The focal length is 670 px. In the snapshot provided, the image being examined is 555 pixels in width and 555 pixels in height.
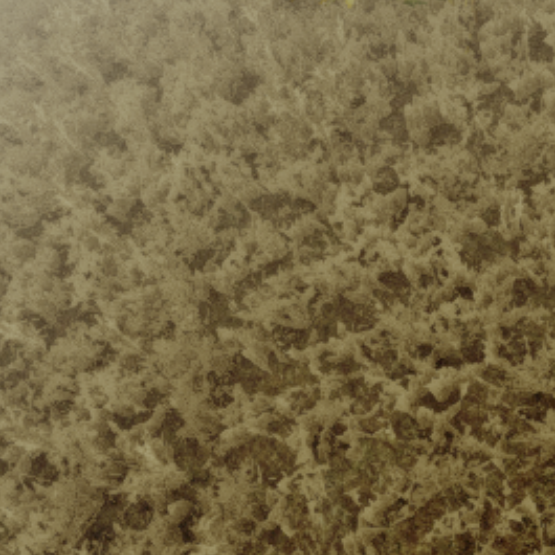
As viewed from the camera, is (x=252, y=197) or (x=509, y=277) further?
(x=252, y=197)

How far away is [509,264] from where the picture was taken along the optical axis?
530 cm

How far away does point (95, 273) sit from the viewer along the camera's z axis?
6.72 meters

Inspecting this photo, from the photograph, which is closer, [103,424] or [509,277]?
[509,277]

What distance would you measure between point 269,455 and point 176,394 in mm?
901

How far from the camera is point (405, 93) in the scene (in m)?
6.67

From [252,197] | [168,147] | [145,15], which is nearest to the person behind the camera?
[252,197]

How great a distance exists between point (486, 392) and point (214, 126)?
375cm

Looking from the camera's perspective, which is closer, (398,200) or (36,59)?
(398,200)

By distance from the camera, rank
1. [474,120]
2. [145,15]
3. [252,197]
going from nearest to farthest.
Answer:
[474,120] < [252,197] < [145,15]

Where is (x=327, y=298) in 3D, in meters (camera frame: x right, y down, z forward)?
(0.44, 0.13, 5.94)

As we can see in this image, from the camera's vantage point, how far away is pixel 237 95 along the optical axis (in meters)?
7.57

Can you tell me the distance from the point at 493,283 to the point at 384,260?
1.08 meters

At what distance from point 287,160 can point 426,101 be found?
1399 mm

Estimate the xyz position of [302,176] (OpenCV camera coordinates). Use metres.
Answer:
(0.24, -0.97, 6.11)

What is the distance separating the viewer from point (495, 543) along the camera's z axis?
484cm

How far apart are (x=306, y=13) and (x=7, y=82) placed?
4.63 meters

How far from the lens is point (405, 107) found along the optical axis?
6110 mm

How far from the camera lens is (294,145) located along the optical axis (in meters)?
6.27

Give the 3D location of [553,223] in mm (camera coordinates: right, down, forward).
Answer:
(2210, -469, 5290)

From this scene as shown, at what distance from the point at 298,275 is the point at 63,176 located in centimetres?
317

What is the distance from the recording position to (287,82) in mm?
6448

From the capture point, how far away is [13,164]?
7.96 metres
